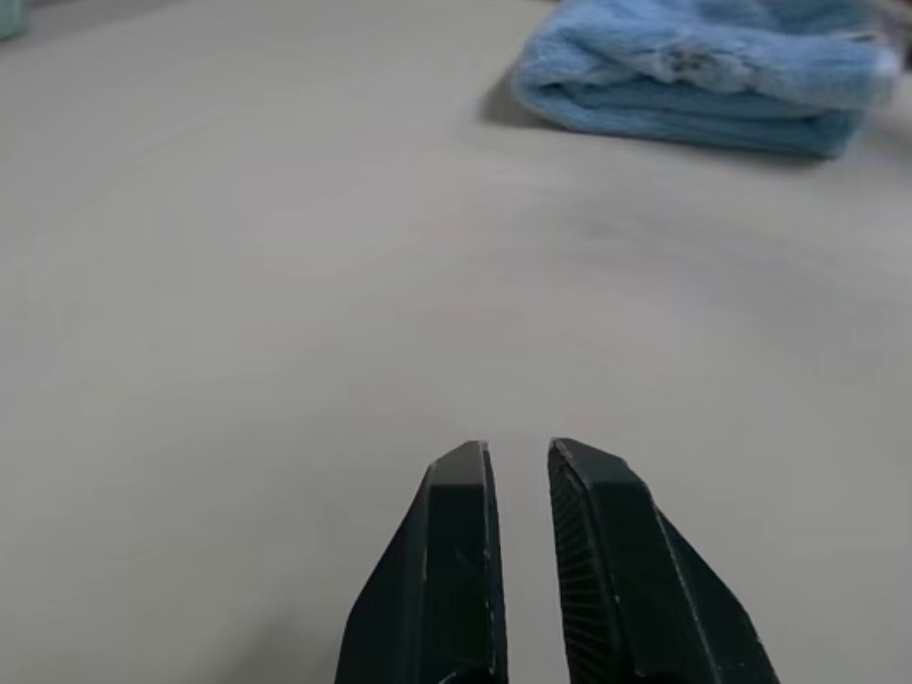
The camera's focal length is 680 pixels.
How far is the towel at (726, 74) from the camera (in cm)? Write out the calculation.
Physical span ≈ 16.0 cm
Edges: (513, 74), (897, 74)
Span in the image = 897 - 513 = 384 px
Distance = focal length × physical span / span in the image = 680 × 16.0 / 384 = 28.3 cm
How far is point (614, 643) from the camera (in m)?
0.06
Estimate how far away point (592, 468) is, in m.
0.08
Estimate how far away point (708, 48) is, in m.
0.29
